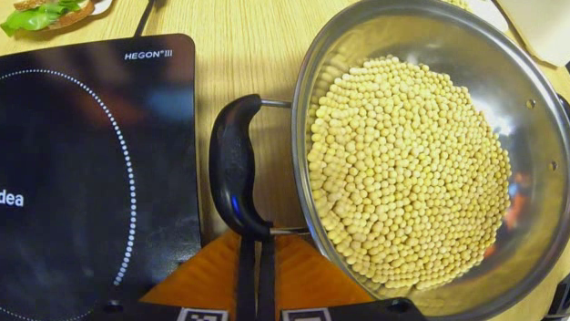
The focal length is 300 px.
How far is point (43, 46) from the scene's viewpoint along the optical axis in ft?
0.57

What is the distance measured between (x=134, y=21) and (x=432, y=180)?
0.898 ft

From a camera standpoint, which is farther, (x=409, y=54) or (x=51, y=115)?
(x=409, y=54)

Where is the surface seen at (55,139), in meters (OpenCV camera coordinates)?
(-0.117, -0.006, 0.116)

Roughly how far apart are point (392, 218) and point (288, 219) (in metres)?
0.06

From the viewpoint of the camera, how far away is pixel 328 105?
0.573 feet

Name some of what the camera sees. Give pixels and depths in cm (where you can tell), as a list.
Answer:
- induction cooktop (54, 175): 11.1 cm
- pot (545, 139)

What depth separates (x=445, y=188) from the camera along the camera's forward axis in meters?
0.18

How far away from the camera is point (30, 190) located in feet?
0.34

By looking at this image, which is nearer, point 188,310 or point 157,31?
point 188,310

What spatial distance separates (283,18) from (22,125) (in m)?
0.22

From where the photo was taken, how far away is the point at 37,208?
0.341 ft

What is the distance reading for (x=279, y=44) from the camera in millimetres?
209

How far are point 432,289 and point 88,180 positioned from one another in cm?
20.9

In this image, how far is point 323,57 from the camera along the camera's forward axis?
0.462 feet

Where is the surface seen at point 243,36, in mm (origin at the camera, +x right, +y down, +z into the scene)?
(-31, -109, 206)

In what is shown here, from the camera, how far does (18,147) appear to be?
4.28 inches

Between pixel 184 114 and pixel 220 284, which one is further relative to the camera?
pixel 184 114
